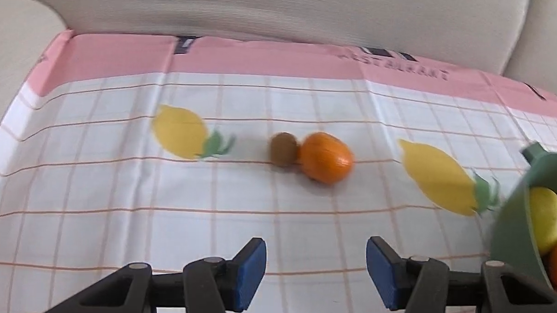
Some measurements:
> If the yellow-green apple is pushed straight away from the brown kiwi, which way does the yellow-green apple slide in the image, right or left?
right
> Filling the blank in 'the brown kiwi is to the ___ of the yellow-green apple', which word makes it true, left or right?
left
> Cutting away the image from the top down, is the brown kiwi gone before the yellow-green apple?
yes
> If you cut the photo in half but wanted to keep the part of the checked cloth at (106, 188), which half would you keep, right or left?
left
